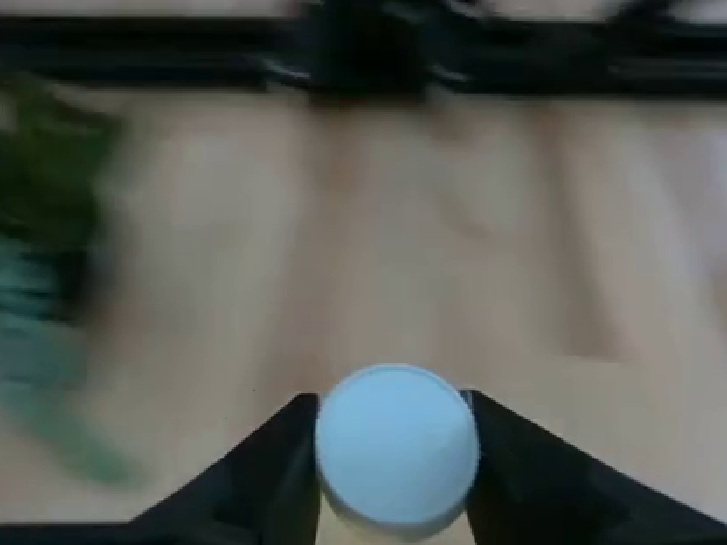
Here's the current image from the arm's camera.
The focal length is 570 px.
[request] How far away does the white cap located at [395, 442] sit from the point where this was shot? Answer in a sentence.
[reply] It's about 0.09 m away.
